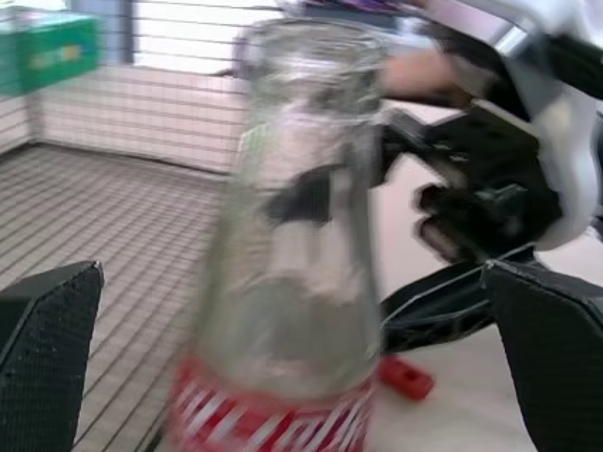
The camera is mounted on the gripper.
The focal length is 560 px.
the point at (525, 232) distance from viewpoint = 8.3 inches
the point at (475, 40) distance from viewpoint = 6.9 inches
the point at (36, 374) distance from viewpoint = 2.7 inches
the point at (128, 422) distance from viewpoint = 9.0 inches
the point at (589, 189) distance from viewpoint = 8.0 inches
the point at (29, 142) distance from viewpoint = 19.1 inches
